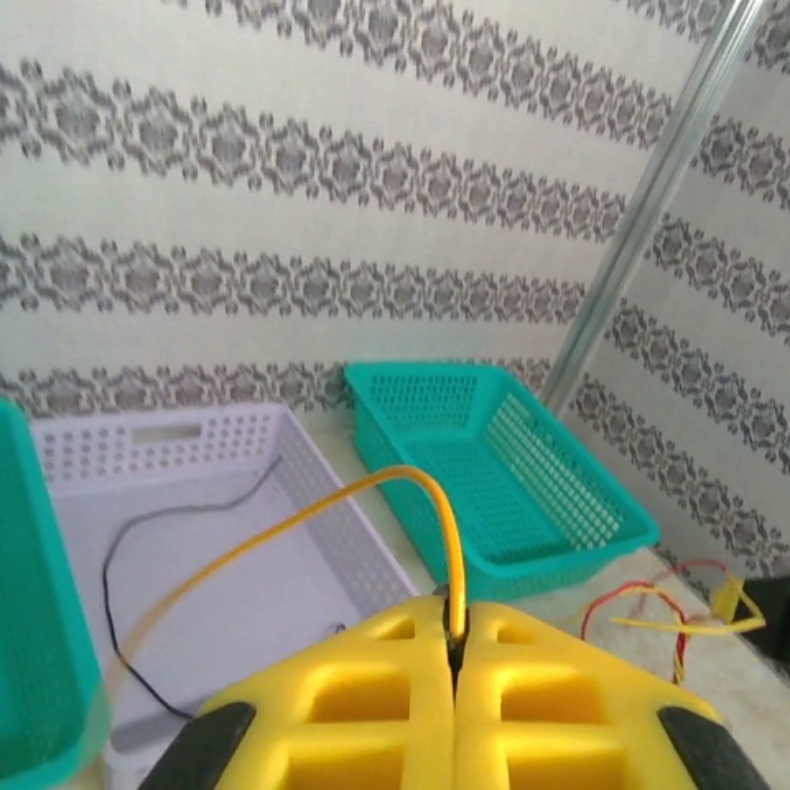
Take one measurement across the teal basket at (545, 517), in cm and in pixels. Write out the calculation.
Real span ≈ 34.1 cm
Opposite edges: (405, 363), (580, 580)
Span in the image = √((580 - 405)² + (580 - 363)²) = 279 px
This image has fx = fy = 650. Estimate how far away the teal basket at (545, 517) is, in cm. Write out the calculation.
Depth = focal length · real span / span in the image = 650 · 34.1 / 279 = 79.4 cm
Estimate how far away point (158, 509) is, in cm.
63.7
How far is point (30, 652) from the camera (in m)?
0.438
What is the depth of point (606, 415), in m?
1.004
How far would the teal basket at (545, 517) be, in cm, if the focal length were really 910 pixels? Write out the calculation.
Depth = focal length · real span / span in the image = 910 · 34.1 / 279 = 111.2 cm
